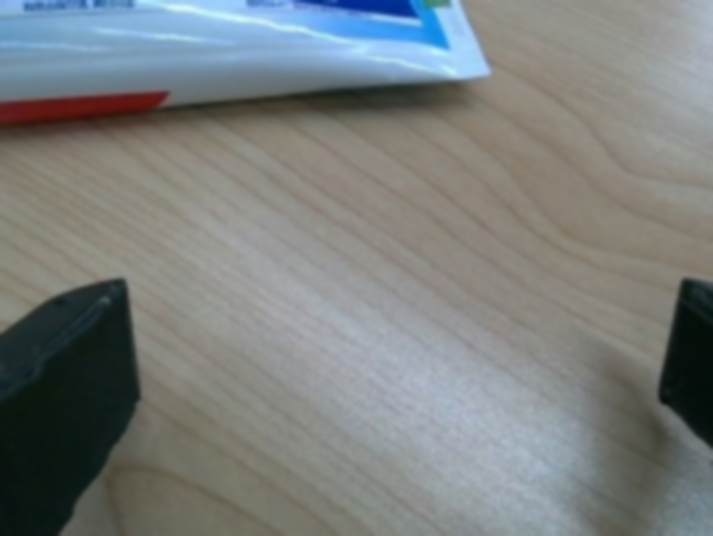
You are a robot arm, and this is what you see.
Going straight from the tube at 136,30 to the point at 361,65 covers 52 mm.
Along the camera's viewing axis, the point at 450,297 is 114 mm out.
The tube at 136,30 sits 120 mm from the camera.
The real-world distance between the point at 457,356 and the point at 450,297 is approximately 13 mm.
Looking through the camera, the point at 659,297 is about 113 mm away.
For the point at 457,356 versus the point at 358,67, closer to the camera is the point at 457,356.
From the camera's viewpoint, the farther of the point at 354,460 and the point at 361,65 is the point at 361,65.
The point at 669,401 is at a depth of 98 mm.
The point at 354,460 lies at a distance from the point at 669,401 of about 59 mm.
